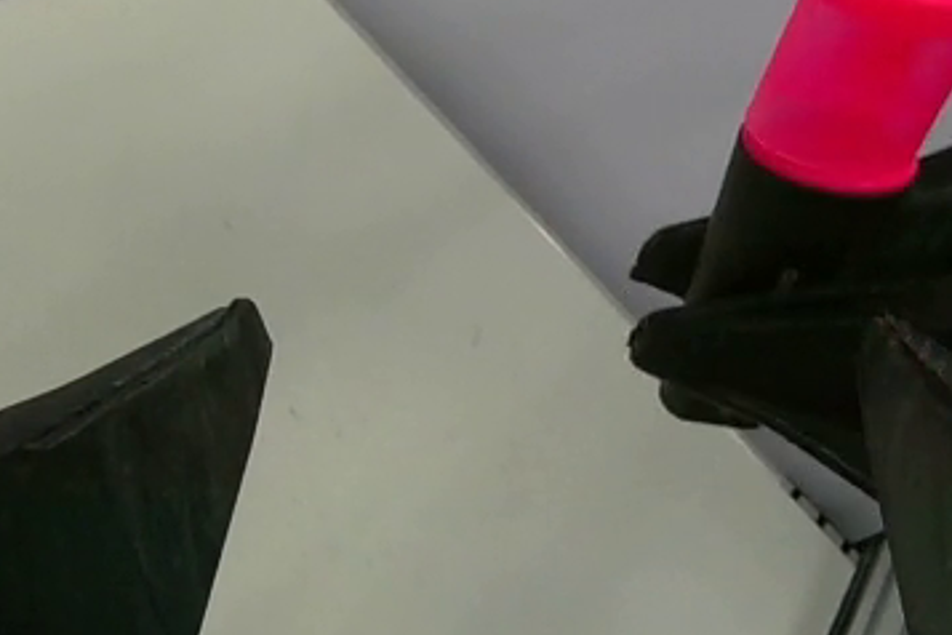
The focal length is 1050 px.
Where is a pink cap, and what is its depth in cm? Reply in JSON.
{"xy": [892, 14], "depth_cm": 13.0}
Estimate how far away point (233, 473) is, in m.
0.139
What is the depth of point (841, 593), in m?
0.801
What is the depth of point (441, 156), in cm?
81.1
